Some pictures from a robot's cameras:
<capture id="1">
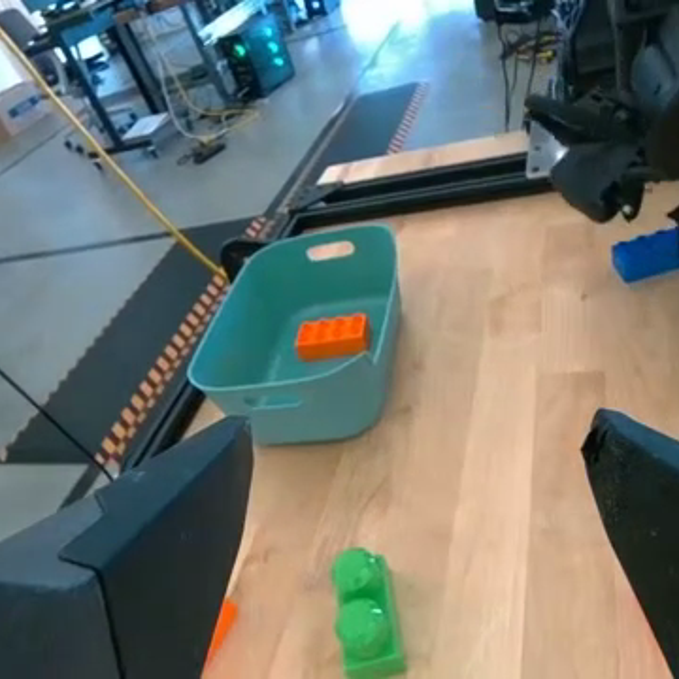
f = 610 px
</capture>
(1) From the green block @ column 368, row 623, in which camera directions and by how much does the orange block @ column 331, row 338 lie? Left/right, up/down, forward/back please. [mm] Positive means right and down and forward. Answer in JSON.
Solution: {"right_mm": -32, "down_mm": -151, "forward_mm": 232}
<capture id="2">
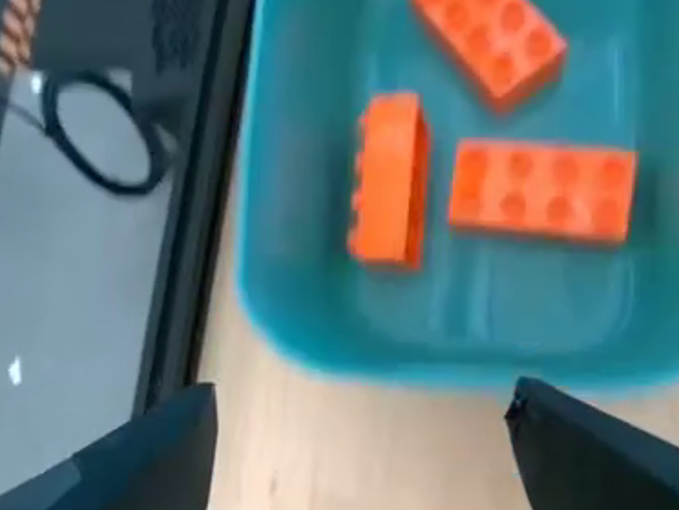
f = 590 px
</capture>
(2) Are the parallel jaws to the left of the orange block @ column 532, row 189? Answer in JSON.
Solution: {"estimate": true}
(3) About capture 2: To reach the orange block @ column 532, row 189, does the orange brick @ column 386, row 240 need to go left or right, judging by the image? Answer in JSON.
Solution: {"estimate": "right"}
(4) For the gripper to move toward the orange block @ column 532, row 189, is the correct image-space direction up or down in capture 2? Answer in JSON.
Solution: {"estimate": "up"}
